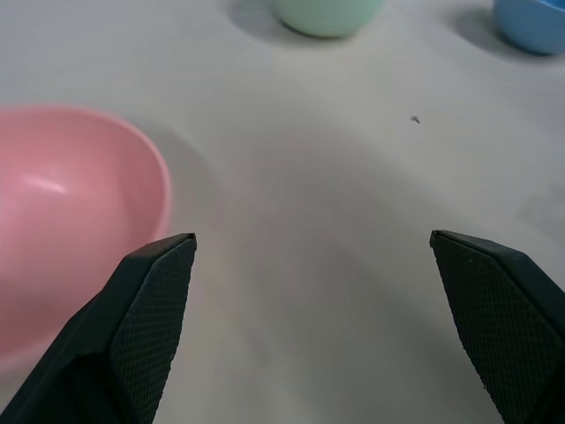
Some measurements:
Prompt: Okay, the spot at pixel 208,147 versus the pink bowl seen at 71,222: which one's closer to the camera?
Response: The pink bowl seen at 71,222

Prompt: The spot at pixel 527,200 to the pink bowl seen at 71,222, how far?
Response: 12.2 inches

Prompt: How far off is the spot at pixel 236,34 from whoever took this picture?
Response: 13.9 inches

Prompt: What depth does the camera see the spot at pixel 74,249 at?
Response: 7.8 inches

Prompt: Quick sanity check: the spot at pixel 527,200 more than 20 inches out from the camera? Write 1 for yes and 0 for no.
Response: 0

